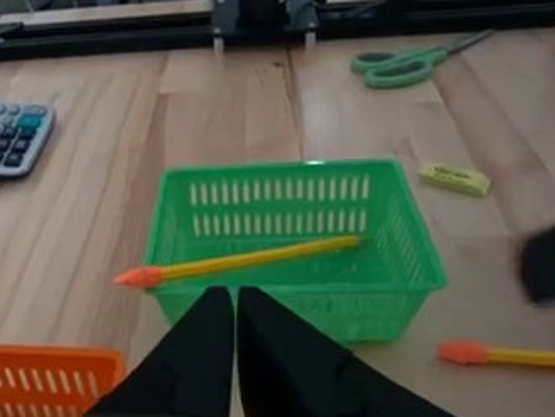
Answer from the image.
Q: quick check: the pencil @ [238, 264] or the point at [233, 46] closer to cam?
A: the pencil @ [238, 264]
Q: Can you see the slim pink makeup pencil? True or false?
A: false
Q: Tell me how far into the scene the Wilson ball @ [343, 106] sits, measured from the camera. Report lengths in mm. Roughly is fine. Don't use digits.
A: not in frame
